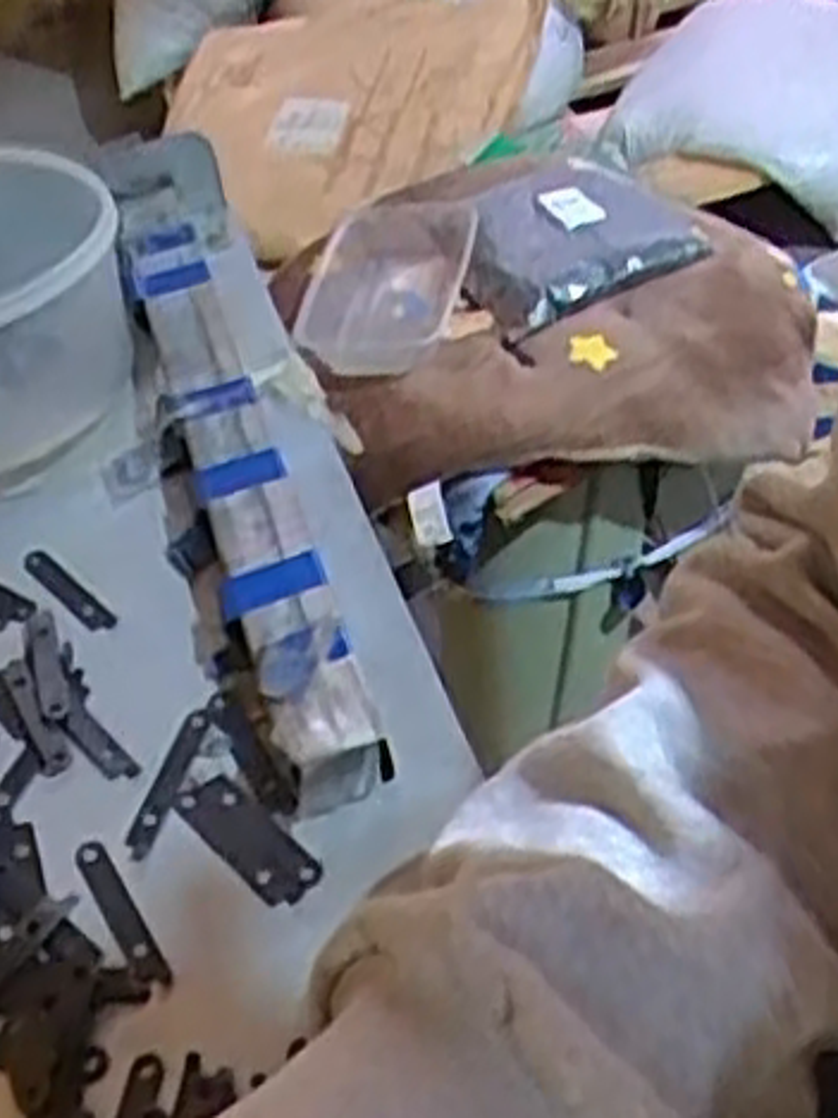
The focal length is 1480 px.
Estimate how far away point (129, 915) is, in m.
0.404
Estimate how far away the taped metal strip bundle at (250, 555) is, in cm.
52.4
